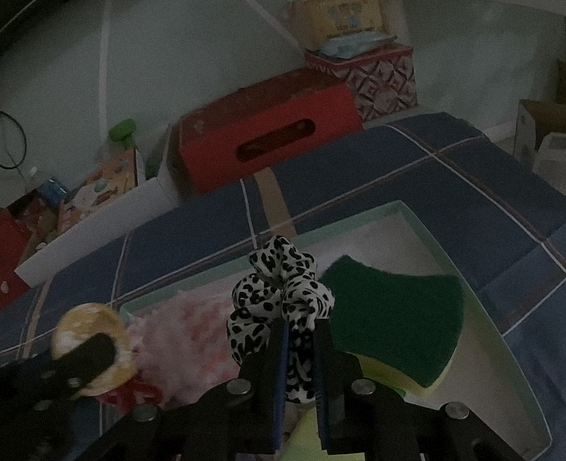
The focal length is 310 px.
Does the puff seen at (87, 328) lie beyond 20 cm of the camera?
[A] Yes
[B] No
B
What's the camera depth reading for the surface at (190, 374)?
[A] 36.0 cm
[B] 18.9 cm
B
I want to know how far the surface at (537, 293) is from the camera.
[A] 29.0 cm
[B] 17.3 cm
B
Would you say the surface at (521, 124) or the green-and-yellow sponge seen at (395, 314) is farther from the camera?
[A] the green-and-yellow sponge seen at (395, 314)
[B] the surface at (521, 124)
B
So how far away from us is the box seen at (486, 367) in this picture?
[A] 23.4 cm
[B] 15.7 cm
B
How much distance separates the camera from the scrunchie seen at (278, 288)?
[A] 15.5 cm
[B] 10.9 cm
A
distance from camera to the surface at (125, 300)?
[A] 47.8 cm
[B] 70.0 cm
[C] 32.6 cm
C
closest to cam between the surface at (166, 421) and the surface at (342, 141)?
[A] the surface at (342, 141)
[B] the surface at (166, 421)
B
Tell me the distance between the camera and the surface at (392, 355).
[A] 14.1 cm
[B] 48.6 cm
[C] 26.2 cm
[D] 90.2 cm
A
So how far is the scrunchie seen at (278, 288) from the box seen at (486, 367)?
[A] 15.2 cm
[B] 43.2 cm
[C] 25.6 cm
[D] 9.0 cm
A
